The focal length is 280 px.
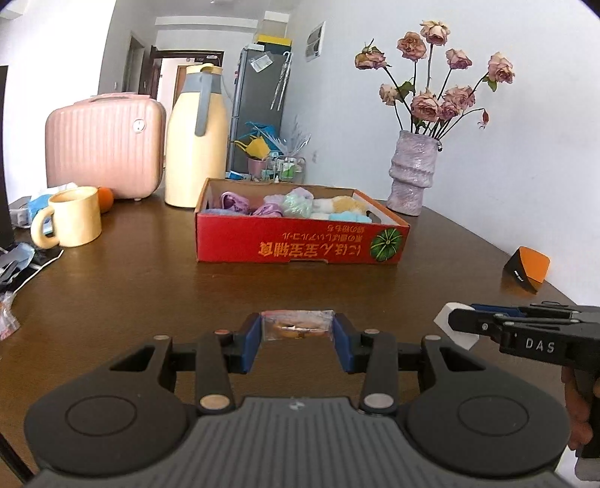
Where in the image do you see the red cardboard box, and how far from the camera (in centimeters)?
(300, 244), 39.0 centimeters

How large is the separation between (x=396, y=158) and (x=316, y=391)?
0.705 meters

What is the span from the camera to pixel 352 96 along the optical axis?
1.478 meters

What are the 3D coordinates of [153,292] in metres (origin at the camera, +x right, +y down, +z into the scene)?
(-0.169, 0.047, 0.294)

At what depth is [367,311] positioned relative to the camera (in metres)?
0.323

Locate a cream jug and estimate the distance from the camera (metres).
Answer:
(197, 139), 0.498 metres

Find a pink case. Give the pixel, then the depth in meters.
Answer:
(105, 146), 0.468 meters

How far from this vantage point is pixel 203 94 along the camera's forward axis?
435mm

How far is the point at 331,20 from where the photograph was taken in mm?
1616

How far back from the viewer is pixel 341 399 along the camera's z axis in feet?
0.198

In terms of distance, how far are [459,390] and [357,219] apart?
44.1 centimetres

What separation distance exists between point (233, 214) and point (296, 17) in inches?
131.59

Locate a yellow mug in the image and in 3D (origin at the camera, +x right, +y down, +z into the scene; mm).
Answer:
(75, 218), at (-344, -51, 330)

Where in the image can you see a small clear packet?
(298, 326)

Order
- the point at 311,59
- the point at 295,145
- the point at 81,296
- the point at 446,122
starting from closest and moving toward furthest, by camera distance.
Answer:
the point at 81,296 < the point at 446,122 < the point at 311,59 < the point at 295,145

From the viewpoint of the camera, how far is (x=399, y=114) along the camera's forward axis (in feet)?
3.632

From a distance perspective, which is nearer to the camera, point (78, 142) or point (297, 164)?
point (78, 142)

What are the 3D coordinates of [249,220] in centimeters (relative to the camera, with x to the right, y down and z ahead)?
(-6.2, -4.0, 35.3)

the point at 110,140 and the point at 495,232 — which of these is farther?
the point at 495,232

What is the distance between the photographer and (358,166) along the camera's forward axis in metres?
1.465

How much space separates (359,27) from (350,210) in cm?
152.6

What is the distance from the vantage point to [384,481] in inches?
1.37
